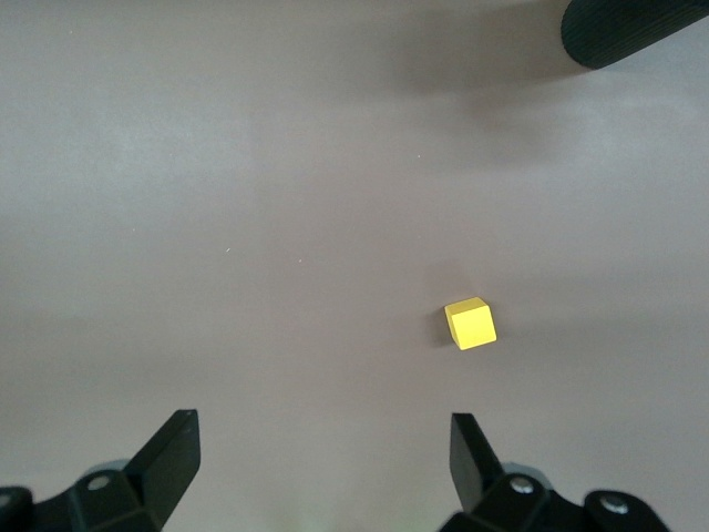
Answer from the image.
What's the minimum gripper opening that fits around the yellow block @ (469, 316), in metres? 0.054 m.
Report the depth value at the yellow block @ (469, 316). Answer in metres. 0.542 m.
